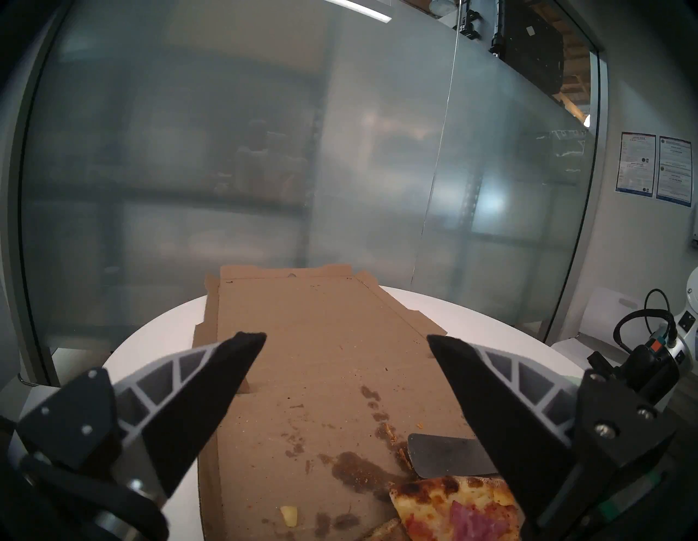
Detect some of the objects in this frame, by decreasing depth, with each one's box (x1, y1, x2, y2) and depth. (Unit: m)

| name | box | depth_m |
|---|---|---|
| white chair | [551, 287, 673, 411] | 1.346 |
| open cardboard pizza box | [194, 265, 474, 541] | 0.401 |
| black spatula | [408, 433, 497, 478] | 0.277 |
| pizza slice | [390, 476, 519, 541] | 0.188 |

